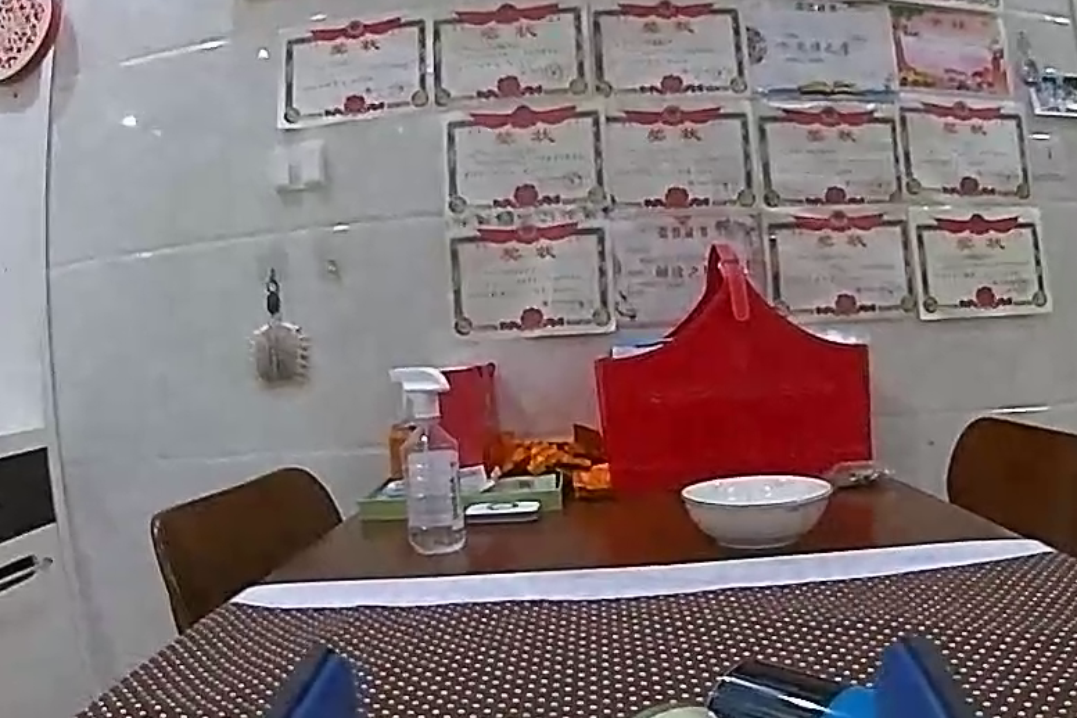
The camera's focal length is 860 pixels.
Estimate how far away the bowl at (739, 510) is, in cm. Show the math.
Real span ≈ 14.6 cm
Edges: (691, 515), (824, 510)
Span in pixels = √((824 − 691)² + (515 − 510)²) = 133 px
Distance from the camera = focal length × real span ÷ span in pixels = 860 × 14.6 ÷ 133 = 94.4 cm
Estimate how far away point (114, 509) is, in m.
1.47
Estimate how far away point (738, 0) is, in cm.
140.6
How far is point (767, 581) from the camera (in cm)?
77.9
